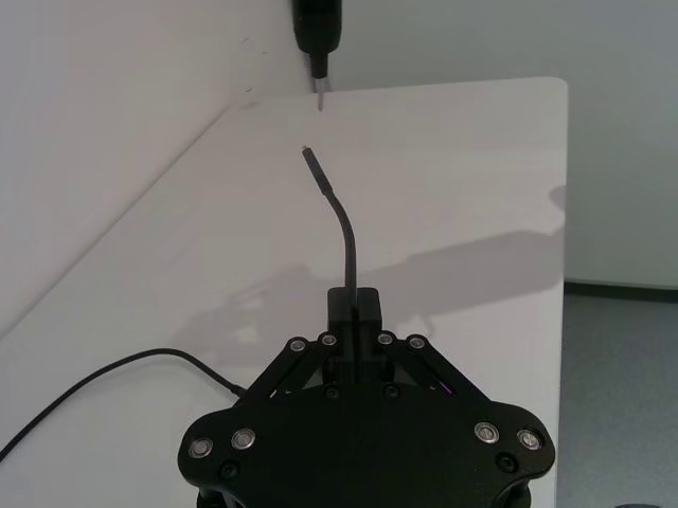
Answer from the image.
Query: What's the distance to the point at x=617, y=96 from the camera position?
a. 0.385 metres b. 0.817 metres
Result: b.
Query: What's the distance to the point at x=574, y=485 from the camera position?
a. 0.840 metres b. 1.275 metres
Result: a.
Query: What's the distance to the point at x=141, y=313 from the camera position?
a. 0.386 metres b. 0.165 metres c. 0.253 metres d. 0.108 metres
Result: a.
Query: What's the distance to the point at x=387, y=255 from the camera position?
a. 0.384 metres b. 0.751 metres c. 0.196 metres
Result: a.
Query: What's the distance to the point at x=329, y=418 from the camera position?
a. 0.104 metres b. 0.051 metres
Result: a.
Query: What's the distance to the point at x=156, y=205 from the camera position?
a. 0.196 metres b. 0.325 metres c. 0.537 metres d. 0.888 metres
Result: c.
